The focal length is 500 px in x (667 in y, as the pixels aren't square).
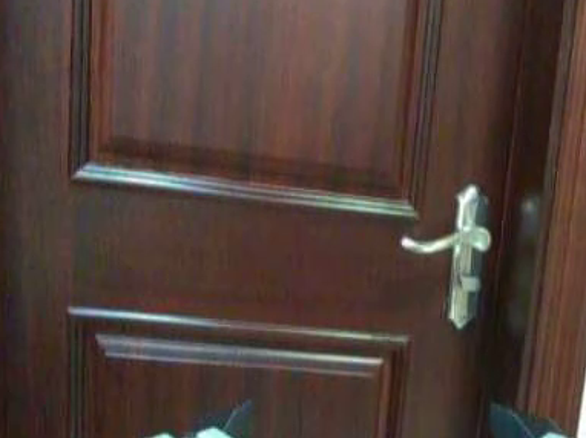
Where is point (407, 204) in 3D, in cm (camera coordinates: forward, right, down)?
(71.8, 16.7, -1.6)

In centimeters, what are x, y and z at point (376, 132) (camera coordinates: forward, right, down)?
(71.2, 12.1, -9.3)

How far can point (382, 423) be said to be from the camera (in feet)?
2.452

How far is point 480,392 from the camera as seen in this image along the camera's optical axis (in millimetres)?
724

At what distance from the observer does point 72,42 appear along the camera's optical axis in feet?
2.332

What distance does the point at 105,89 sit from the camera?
2.349 feet

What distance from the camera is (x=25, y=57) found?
28.08 inches

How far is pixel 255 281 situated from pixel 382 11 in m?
0.338

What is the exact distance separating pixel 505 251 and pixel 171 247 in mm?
477

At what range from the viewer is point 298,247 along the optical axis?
72.6cm

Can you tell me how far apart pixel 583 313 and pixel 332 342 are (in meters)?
0.344

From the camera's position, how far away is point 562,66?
0.602 m

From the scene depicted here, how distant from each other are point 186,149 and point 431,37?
364 mm

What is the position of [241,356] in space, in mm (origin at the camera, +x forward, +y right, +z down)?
(742, -74, 152)

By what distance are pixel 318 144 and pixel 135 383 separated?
372 mm

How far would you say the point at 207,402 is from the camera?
748mm

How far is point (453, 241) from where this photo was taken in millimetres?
706

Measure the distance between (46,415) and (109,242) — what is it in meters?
0.216
